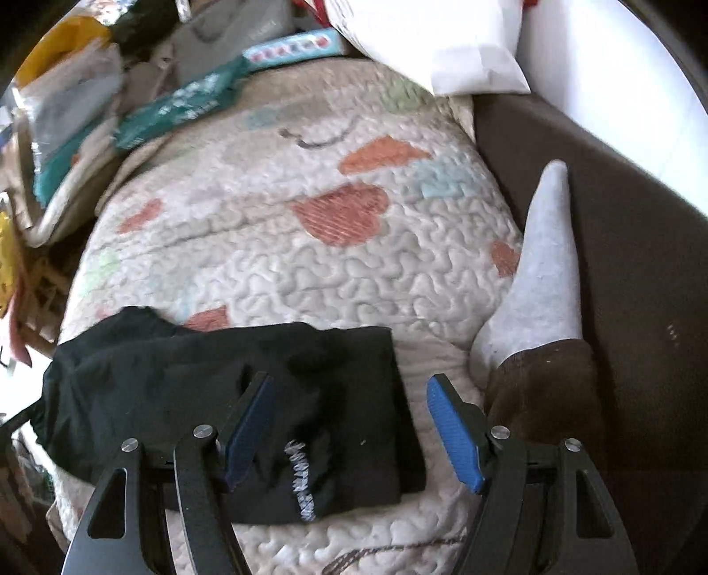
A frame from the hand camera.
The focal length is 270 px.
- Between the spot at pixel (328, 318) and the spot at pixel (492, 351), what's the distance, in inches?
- 5.4 inches.
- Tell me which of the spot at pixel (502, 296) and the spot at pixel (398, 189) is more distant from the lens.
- The spot at pixel (398, 189).
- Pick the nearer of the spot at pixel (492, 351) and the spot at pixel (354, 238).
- The spot at pixel (492, 351).
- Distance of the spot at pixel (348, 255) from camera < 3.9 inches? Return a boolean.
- False
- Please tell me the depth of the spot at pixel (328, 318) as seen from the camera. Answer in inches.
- 8.9 inches.
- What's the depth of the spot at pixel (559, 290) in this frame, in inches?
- 6.1 inches.
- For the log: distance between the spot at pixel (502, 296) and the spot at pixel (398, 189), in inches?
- 6.0 inches.
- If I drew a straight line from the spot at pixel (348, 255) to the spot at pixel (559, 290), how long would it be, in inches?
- 7.2 inches.
